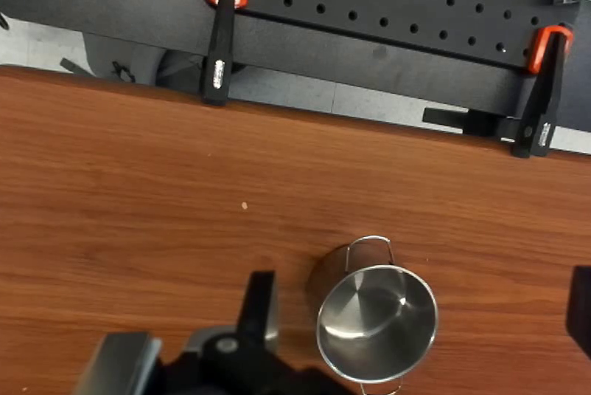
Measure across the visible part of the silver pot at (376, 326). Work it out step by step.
Real size ≈ 11.5 cm
Edges: (321, 260), (413, 366)
Size in the image = √((413 − 321)² + (366 − 260)²) = 140 px
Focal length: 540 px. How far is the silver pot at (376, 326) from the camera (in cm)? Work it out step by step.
Distance = focal length × real size ÷ size in the image = 540 × 11.5 ÷ 140 = 44.4 cm
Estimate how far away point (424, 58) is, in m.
0.454
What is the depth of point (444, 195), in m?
0.469
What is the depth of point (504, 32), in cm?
45.3
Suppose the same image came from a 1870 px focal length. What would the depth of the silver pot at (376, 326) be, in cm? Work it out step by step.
Distance = focal length × real size ÷ size in the image = 1870 × 11.5 ÷ 140 = 153.6 cm
